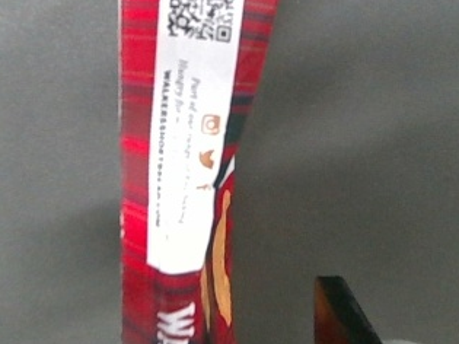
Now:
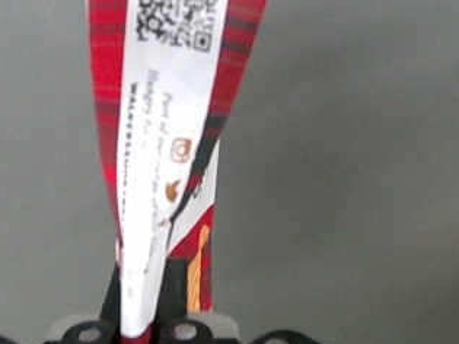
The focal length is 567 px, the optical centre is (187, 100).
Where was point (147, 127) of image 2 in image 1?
moved
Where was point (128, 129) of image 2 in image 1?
moved
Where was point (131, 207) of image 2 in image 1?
moved
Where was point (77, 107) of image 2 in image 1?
[57, 185]
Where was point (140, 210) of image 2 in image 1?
moved
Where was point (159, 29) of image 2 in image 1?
moved
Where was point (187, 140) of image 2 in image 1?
moved
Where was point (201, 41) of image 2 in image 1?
moved
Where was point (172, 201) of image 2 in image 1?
moved
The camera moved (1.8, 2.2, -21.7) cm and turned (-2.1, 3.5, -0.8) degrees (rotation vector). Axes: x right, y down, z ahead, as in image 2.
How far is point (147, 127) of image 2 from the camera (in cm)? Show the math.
Same point in image 1: it moved, so can't triangulate
Depth by eye ≈ 11.6 cm
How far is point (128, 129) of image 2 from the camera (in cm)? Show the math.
Same point in image 1: it moved, so can't triangulate
Depth by eye ≈ 11.6 cm
